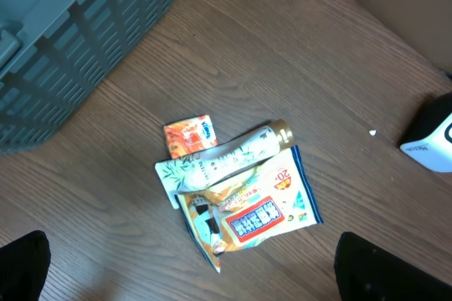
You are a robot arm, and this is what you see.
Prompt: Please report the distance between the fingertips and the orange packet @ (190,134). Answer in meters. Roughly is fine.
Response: Around 0.33 m.

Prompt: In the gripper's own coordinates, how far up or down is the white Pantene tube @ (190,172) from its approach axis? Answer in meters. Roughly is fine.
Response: Down by 0.14 m.

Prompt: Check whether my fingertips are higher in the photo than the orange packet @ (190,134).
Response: No.

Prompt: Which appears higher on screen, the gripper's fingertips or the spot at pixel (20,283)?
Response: The gripper's fingertips.

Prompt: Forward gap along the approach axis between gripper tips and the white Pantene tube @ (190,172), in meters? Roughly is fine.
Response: Around 0.28 m.

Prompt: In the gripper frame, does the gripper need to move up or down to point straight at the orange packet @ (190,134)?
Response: Down.

